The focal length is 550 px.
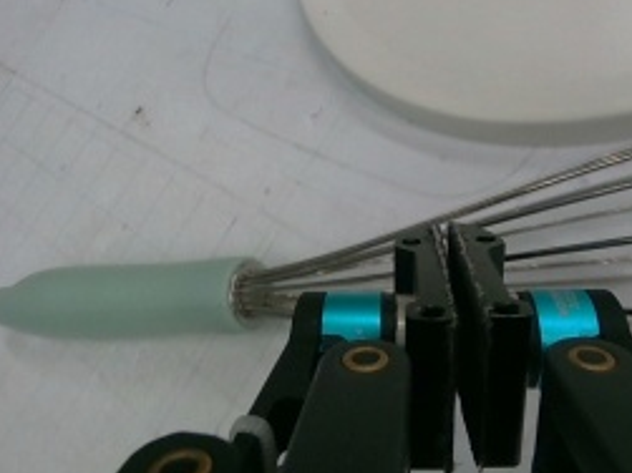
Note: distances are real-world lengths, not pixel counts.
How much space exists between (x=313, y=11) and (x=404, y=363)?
157 mm

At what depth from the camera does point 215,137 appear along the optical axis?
0.698 feet

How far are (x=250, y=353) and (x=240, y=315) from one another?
1.2 centimetres

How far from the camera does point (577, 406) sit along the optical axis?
0.192 feet

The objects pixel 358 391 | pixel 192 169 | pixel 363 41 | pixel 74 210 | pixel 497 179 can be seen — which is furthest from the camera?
pixel 74 210

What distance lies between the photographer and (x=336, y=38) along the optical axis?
0.601 ft

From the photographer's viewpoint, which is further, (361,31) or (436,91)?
(361,31)

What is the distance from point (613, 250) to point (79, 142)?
222mm

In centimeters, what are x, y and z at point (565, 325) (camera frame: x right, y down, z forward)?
(3.7, 1.3, 7.7)

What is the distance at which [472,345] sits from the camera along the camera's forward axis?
0.267 feet

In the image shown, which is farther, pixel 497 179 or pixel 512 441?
pixel 497 179

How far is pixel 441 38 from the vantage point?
6.37 inches

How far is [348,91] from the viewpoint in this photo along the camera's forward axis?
0.616 feet

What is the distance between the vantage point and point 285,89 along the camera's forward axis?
20.3 centimetres

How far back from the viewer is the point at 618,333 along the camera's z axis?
2.93 inches

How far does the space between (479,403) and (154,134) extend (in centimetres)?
18.8

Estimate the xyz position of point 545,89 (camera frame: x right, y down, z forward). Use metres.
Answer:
(0.061, -0.039, 0.139)

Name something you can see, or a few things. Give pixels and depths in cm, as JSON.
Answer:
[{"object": "white mat", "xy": [44, 101], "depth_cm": 28.2}, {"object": "handle", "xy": [119, 298], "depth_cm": 18.7}]
